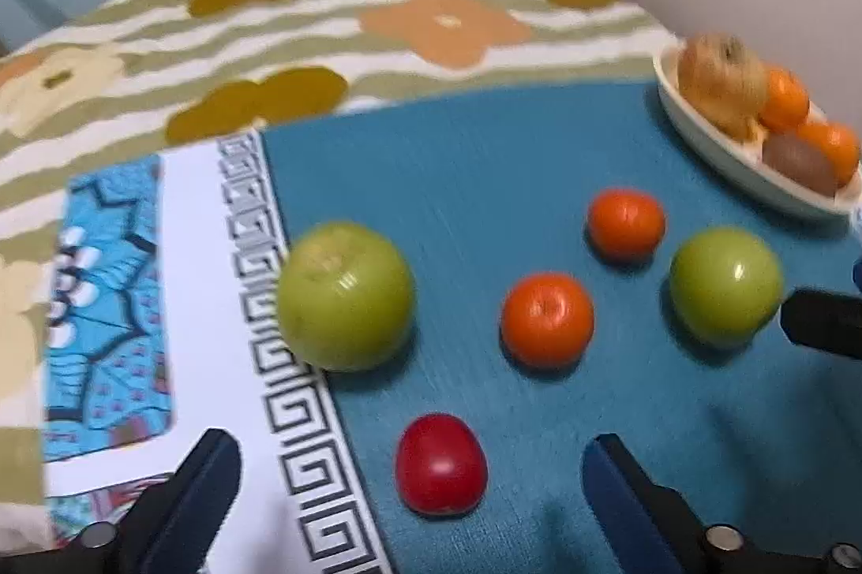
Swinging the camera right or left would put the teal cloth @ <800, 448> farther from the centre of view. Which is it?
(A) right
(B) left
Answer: B
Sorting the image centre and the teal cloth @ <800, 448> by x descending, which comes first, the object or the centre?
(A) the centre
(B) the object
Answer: B
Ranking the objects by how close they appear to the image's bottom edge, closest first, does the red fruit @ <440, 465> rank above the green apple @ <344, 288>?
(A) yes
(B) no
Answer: A
